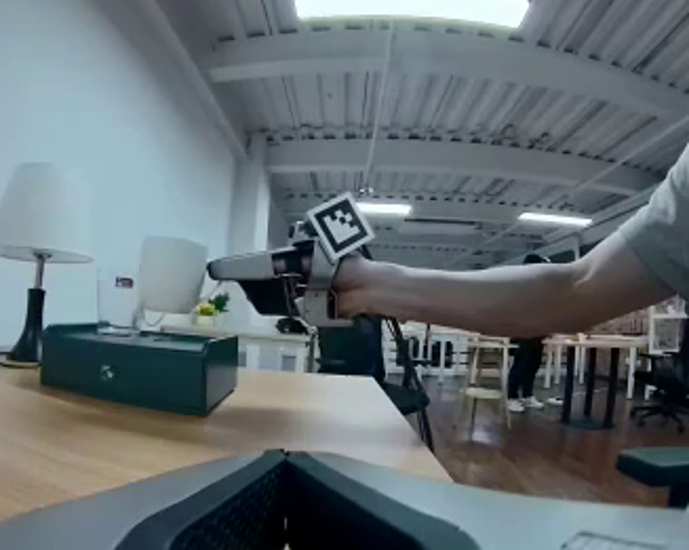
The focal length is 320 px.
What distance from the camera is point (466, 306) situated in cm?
31.5

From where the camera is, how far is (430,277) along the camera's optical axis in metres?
0.33

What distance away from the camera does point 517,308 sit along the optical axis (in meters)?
0.30

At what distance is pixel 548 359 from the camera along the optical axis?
428.9cm

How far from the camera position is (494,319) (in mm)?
307

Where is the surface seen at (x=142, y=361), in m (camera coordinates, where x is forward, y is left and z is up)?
(0.306, 0.226, -0.101)

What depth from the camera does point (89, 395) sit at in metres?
0.30

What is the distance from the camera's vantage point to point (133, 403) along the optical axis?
30.3 centimetres

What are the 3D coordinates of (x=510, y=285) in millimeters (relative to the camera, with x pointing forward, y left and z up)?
(306, -162, -10)

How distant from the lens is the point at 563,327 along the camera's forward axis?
0.973ft

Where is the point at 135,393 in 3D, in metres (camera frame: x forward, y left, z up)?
(0.304, 0.237, -0.141)

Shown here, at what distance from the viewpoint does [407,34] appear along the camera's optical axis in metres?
1.75
